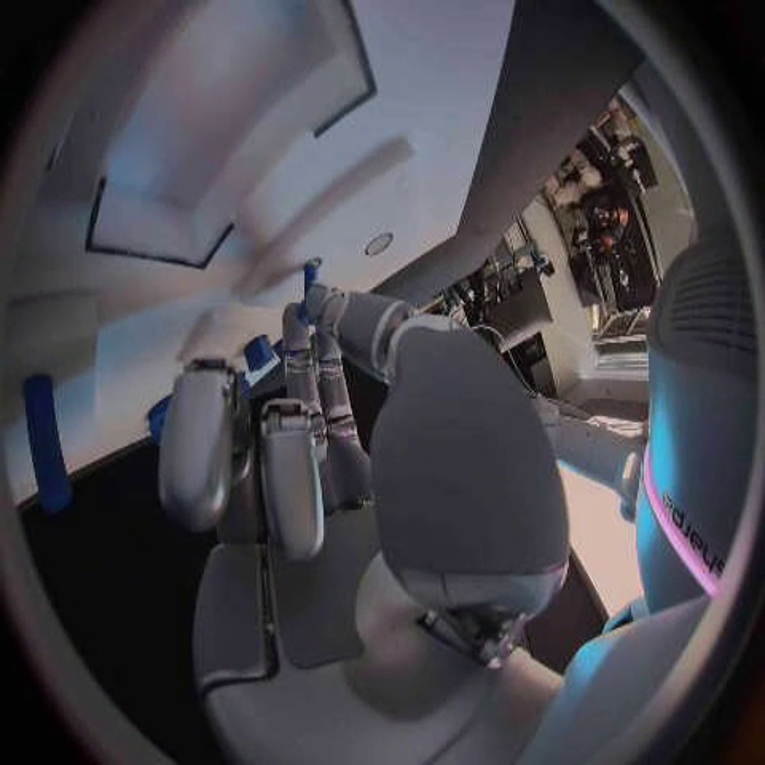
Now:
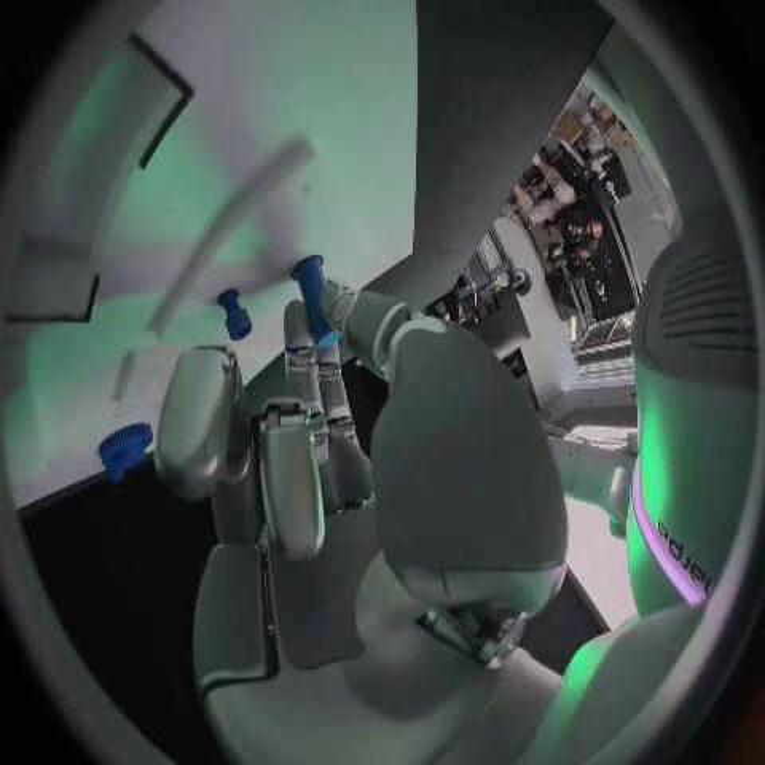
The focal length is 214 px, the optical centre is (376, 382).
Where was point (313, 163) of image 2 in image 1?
[411, 160]
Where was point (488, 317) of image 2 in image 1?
[511, 298]
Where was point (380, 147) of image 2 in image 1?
[455, 148]
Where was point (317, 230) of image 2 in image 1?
[394, 210]
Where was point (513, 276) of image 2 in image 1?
[537, 258]
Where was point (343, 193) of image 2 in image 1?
[420, 181]
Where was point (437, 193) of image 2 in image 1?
[486, 184]
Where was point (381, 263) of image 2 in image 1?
[430, 242]
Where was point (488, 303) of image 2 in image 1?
[511, 284]
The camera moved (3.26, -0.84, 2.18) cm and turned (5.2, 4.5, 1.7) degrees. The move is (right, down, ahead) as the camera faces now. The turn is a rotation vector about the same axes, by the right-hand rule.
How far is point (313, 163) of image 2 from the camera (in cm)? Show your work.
Match in image 1: (411, 160)
Lens distortion: too large to triangulate
Depth by eye ≈ 7.0 cm
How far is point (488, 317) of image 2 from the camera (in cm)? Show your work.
Match in image 1: (511, 298)
Lens distortion: too large to triangulate
Depth by eye ≈ 138.9 cm
